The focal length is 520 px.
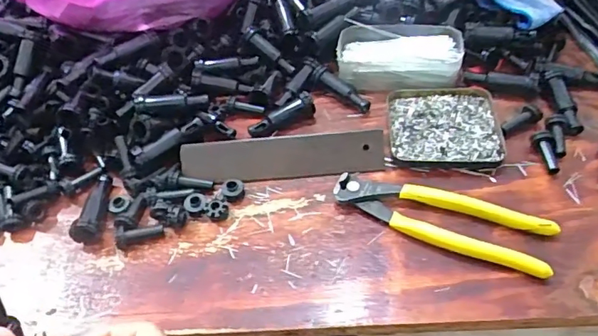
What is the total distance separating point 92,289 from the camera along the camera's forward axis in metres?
0.396

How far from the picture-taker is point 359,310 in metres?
0.366

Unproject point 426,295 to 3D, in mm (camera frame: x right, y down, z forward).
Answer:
(91, 91, 368)

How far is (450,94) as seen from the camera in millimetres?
495

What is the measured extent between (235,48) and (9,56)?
0.219 m

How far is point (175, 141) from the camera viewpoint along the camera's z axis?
45.5 centimetres

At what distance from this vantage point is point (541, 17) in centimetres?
48.7

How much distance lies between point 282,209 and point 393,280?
0.109 m

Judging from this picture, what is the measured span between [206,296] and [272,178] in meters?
0.122

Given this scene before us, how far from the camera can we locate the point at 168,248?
0.412 m

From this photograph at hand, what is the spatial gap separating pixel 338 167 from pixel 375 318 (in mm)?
139

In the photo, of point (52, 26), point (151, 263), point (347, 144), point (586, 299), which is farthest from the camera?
point (52, 26)

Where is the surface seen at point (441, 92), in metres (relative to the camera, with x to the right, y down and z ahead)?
(0.137, -0.073, 0.497)

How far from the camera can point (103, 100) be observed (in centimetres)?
47.8

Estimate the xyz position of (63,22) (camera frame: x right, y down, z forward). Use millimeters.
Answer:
(-236, -146, 517)

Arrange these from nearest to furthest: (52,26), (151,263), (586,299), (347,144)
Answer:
(586,299), (151,263), (347,144), (52,26)

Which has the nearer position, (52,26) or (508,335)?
(508,335)

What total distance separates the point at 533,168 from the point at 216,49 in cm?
32.5

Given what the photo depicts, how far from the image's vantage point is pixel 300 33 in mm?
529

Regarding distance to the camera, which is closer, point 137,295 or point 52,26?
point 137,295

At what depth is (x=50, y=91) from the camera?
495 mm

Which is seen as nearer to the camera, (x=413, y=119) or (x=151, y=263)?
(x=151, y=263)

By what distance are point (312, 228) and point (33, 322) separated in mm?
218
